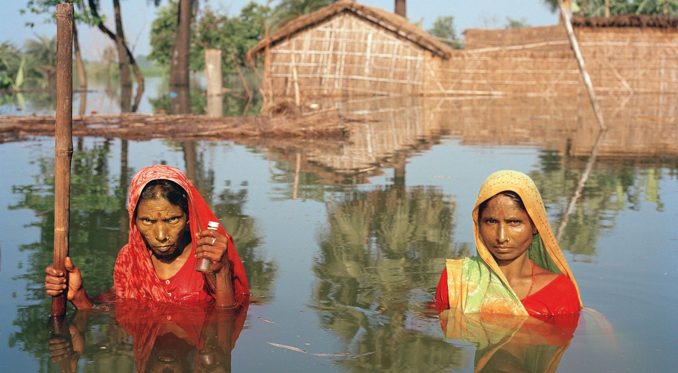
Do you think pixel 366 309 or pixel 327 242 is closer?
pixel 366 309

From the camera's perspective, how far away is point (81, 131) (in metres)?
11.7

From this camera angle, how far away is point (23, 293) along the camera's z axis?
3898 mm

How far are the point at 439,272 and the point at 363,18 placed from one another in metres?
20.9

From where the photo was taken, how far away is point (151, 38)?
3912 cm

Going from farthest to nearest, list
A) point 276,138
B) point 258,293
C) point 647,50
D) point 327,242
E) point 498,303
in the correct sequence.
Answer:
point 647,50, point 276,138, point 327,242, point 258,293, point 498,303

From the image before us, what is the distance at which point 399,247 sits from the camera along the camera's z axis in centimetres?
496

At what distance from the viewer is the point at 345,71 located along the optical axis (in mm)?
25125

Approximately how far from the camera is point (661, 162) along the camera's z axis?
884 centimetres

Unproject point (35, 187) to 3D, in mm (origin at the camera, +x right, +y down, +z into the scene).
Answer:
(-3222, 9, 7117)

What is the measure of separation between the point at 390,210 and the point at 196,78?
207 feet

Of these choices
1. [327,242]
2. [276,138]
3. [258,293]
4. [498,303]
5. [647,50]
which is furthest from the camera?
[647,50]

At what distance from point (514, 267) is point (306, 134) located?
8.31 metres

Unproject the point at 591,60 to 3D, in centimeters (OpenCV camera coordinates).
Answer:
(926, -463, 2461)

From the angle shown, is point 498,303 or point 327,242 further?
point 327,242

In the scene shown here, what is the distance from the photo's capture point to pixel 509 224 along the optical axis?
308 cm

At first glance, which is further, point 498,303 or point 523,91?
point 523,91

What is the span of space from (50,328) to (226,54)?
32.5 metres

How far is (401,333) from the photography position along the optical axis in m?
3.32

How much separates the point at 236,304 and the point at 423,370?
1.13 m

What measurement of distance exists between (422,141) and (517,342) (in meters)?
8.33

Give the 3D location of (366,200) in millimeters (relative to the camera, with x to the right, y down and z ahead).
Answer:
(264, 136, 6469)

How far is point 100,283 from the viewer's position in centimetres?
414
